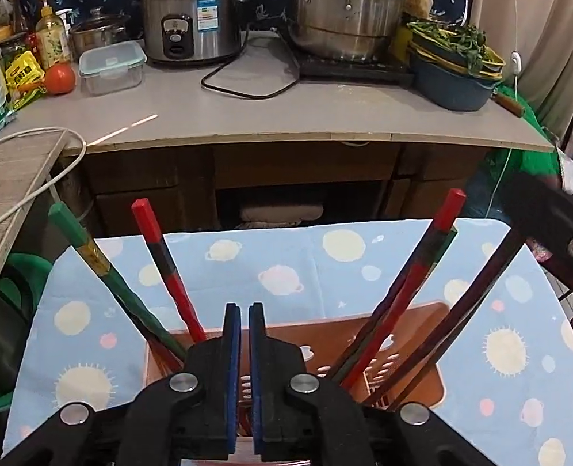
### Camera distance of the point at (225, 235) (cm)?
about 44.6 cm

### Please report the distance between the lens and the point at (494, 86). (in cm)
about 65.9 cm

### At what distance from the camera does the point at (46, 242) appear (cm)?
about 59.9 cm

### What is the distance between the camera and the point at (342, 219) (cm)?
about 116.3 cm

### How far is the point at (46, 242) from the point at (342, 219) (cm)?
about 87.7 cm

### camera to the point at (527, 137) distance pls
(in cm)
about 69.6 cm

